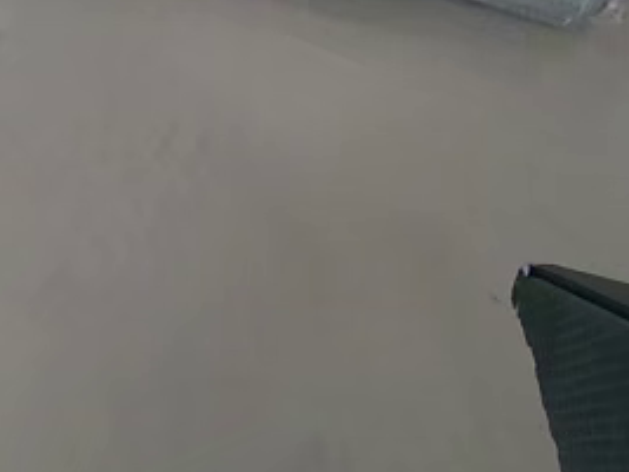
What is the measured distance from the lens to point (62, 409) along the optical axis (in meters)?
0.112

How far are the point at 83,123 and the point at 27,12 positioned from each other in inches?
0.97

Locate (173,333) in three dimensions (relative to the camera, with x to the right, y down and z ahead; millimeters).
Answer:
(-19, 13, 127)

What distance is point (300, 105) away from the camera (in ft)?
0.523

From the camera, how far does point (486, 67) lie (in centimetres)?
17.9

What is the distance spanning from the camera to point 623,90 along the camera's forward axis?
0.612ft

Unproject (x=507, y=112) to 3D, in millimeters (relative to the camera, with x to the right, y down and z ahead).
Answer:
(33, -22, 174)

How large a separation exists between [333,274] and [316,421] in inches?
1.01

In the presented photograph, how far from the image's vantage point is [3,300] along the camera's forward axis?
121 millimetres

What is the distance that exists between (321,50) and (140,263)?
0.058 metres

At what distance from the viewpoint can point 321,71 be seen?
165 millimetres

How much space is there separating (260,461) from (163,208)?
0.041m

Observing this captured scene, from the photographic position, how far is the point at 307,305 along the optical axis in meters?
0.137

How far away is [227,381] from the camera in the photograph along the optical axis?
12.5cm

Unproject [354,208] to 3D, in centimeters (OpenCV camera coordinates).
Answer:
(0.6, -0.4, 15.0)

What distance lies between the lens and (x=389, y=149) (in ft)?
0.525

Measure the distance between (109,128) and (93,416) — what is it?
50 mm
